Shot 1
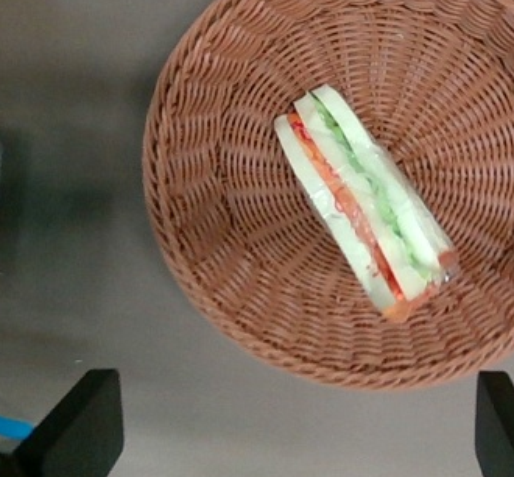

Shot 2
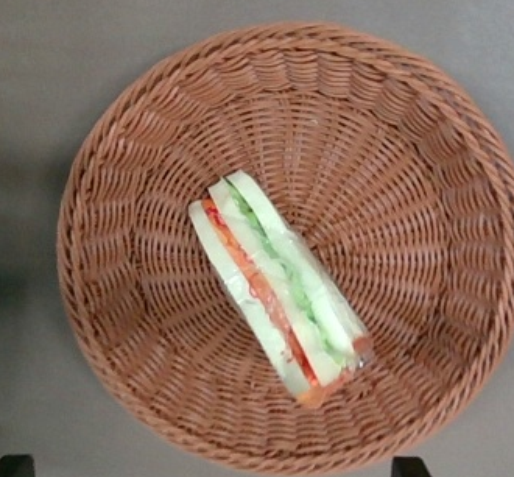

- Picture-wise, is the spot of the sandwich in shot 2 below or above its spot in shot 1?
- Below
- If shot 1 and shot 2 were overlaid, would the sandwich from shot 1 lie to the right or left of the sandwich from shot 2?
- Right
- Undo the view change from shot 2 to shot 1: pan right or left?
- Right
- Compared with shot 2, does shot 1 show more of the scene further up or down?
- Down
